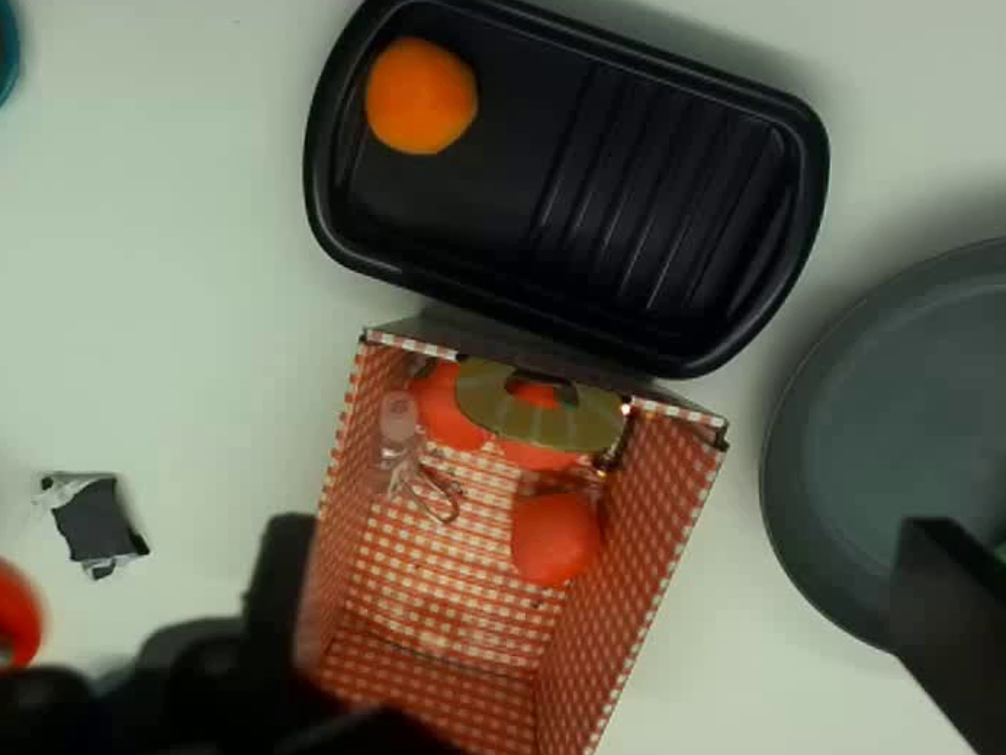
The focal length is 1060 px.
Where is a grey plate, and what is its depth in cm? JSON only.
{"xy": [948, 410], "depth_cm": 57.0}
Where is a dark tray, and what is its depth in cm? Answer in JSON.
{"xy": [606, 221], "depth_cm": 55.7}
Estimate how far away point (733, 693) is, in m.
0.674
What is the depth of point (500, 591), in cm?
66.3
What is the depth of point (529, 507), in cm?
60.3
